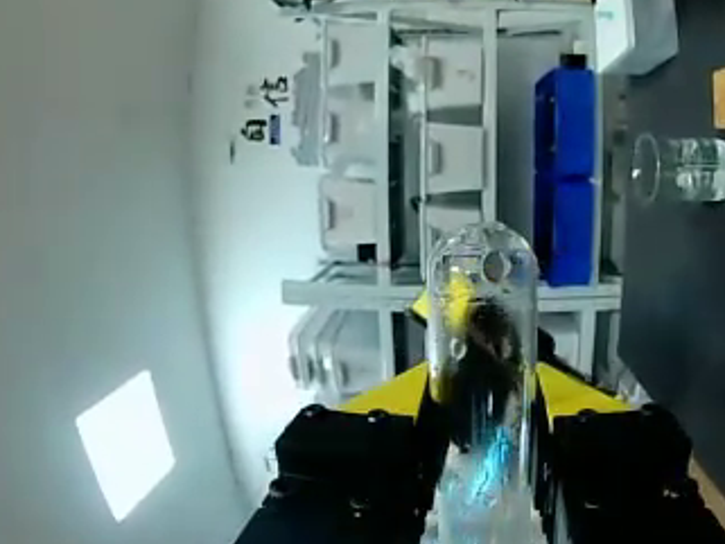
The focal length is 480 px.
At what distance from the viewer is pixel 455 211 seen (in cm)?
177.9

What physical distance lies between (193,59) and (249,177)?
802mm

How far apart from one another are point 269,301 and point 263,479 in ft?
4.432

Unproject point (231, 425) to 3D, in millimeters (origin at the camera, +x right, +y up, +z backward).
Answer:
(-918, -1035, -3026)

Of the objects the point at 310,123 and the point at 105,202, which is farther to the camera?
the point at 310,123

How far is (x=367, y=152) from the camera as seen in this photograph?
1894mm

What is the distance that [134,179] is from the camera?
2.196 metres

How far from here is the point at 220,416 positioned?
9.943 ft

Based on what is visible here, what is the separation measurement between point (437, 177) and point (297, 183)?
1.016 metres

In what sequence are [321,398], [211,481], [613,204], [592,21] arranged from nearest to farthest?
[592,21] < [613,204] < [321,398] < [211,481]

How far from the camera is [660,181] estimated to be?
0.327 meters

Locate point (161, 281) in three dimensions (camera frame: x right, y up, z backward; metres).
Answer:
(-1.121, -0.084, -2.478)

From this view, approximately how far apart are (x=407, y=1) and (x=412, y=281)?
3.739 feet

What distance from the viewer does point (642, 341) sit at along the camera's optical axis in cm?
57.7

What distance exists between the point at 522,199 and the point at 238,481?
2.733 m

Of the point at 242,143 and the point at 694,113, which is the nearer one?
the point at 694,113

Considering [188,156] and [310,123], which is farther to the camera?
[188,156]

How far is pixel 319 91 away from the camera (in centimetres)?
234.5

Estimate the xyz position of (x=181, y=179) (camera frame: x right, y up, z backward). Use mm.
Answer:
(-1072, 486, -2606)

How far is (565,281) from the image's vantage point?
1.720m

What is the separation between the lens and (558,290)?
1779 mm

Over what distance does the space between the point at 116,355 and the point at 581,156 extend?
226.9 cm

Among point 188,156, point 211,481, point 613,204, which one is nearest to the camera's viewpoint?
point 613,204
